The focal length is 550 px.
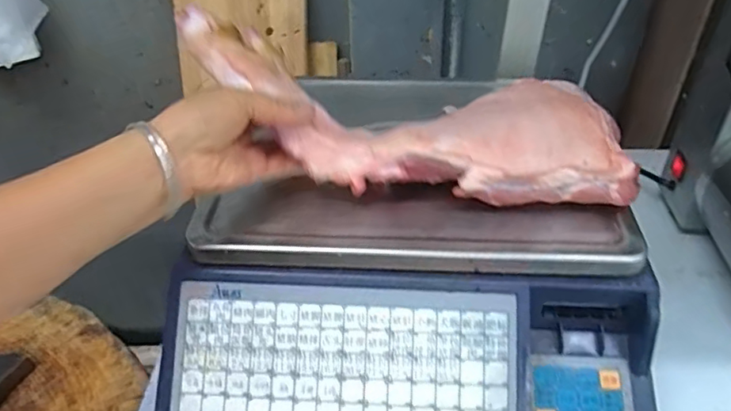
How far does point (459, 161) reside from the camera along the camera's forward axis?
1.383 feet

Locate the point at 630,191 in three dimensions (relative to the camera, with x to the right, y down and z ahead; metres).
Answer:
(0.204, -0.011, 0.425)

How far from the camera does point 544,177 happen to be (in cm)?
41.7

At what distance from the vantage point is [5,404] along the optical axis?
677 millimetres

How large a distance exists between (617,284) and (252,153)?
29.5cm

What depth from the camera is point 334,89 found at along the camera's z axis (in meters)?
0.61

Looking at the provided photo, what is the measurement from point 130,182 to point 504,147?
26.6 centimetres

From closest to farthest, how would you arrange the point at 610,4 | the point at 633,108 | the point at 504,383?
the point at 504,383 → the point at 610,4 → the point at 633,108

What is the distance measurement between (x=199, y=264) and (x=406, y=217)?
16.9 centimetres

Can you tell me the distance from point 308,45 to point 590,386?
29.61 inches

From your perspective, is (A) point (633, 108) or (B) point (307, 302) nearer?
(B) point (307, 302)

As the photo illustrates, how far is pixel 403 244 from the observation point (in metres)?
0.42

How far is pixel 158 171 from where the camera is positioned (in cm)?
36.5

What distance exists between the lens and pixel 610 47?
88.2 centimetres

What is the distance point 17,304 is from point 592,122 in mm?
419

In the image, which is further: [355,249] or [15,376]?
[15,376]

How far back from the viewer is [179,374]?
42.4cm

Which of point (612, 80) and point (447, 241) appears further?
point (612, 80)

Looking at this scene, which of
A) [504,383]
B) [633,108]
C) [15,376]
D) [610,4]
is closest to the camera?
[504,383]

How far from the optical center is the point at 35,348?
2.391 ft

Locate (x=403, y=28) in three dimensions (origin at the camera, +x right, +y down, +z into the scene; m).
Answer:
(0.060, -0.277, 0.867)

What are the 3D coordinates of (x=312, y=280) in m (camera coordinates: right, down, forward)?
(-0.041, 0.058, 0.426)

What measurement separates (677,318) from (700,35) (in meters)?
0.40
